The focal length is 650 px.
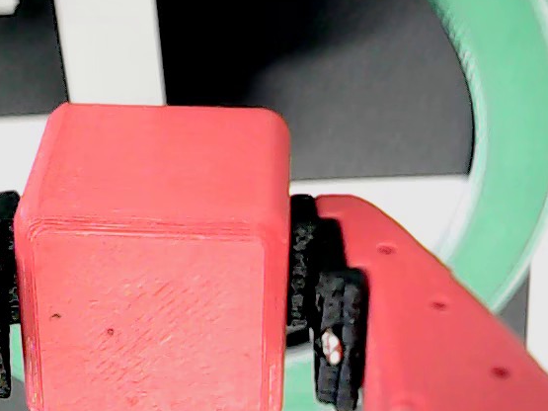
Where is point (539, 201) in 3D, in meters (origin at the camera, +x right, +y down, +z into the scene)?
(0.030, 0.000, 0.071)

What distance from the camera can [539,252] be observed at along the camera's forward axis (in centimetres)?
7.4

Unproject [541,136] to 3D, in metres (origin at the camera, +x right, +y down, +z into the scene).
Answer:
(0.029, -0.007, 0.068)

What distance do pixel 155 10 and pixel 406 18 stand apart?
0.084 feet

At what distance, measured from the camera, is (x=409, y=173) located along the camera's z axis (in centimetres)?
7.2

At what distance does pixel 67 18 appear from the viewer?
66mm

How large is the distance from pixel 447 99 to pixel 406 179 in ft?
0.03

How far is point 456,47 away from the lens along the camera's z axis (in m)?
0.07

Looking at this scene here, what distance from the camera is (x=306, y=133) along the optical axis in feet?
0.23

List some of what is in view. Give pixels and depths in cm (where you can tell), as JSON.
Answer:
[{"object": "red cube", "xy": [151, 296]}, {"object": "green circle", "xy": [533, 120], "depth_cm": 6.8}]

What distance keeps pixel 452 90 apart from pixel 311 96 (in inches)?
0.59

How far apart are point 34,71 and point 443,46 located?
43 mm

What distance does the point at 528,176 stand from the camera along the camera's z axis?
70 millimetres

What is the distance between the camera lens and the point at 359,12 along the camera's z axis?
65 millimetres

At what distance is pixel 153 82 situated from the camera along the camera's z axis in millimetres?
69
